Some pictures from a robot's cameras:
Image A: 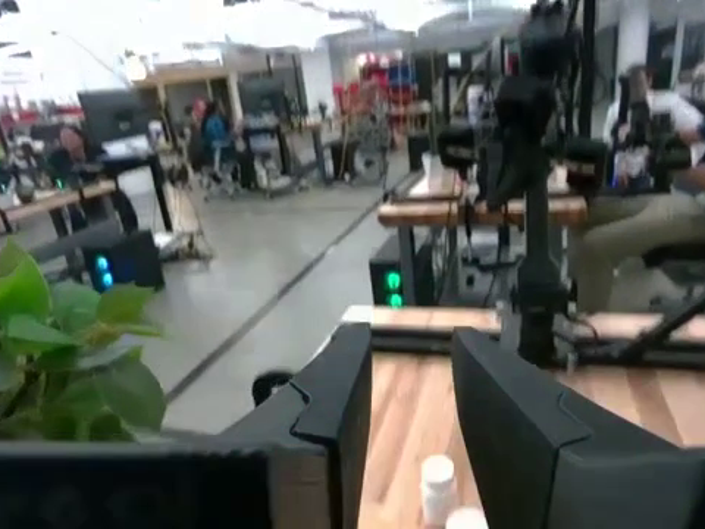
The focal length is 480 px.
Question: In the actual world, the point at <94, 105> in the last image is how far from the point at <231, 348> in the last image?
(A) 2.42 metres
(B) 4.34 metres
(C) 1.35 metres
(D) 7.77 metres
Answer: A

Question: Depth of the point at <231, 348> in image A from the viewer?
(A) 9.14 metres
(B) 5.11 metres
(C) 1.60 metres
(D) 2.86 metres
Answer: D

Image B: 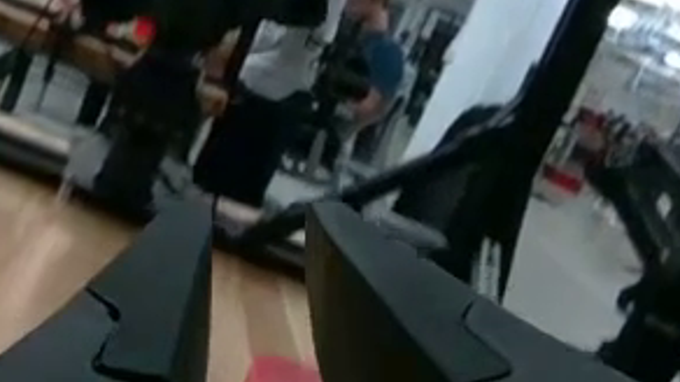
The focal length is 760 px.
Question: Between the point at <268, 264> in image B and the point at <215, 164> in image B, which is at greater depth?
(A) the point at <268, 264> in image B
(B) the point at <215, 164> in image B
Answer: B

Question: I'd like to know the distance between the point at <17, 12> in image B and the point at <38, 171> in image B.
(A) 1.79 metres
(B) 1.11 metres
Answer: B

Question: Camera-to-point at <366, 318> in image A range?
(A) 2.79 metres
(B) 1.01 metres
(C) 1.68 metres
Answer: B

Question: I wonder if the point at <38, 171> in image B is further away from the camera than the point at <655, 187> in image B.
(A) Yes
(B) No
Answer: B

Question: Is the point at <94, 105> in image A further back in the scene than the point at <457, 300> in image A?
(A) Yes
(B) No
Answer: A

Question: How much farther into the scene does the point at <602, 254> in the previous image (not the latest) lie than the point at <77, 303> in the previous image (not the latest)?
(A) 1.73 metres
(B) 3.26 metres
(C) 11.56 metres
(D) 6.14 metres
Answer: A

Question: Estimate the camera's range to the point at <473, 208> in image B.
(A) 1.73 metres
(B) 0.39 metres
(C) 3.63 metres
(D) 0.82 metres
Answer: D

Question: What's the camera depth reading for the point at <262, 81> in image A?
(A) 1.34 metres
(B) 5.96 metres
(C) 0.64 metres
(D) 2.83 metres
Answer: B

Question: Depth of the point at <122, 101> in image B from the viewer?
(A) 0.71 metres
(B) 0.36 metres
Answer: A

